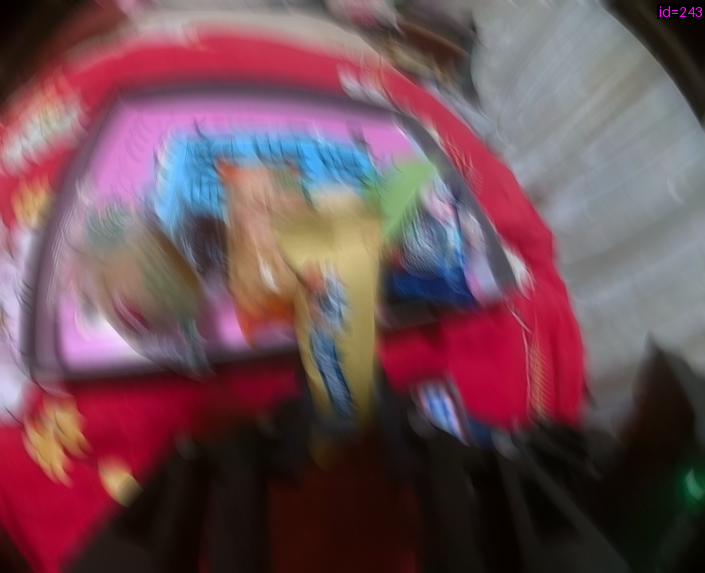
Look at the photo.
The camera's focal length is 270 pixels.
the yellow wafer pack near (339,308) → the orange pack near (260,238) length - 2.2 inches
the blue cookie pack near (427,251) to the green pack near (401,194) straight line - 1.2 inches
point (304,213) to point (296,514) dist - 4.9 inches
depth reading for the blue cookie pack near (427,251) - 4.9 inches
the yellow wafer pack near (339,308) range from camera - 3.2 inches
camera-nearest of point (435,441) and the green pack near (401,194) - Point (435,441)
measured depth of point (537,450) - 4.5 inches
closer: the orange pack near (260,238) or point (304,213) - Point (304,213)
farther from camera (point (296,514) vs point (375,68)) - Point (375,68)
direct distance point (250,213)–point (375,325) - 3.0 inches
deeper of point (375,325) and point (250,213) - Point (250,213)
